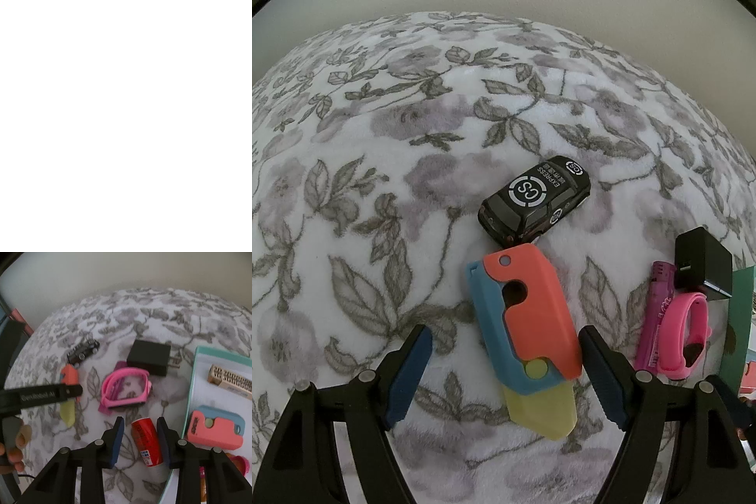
Measure the straight-line distance from the teal box near column 191, row 388 to the small red can near column 146, row 442. -> about 6.9 centimeters
Identify whichever of the teal box near column 191, row 388 and the pink wristband near column 125, row 388 lies farther from the camera. -> the pink wristband
How far is the spot at pixel column 174, row 476 from me, looking through this camera? -> about 8.9 centimeters
How distant is the patterned block near column 234, row 382 from the black charger near column 149, row 358? -> about 11.4 centimeters
The patterned block near column 234, row 382 — depth? -> about 10.1 centimeters
Which one is closer to the lens, the black charger near column 149, row 358 or the small red can near column 146, row 442, in this image? -> the small red can
What's the range from the camera to the spot at pixel column 93, row 341? -> about 22.1 centimeters
In this photo, does the spot at pixel column 51, row 375 lie less than 40 centimeters from the point the shot was taken from? Yes or no? -> yes
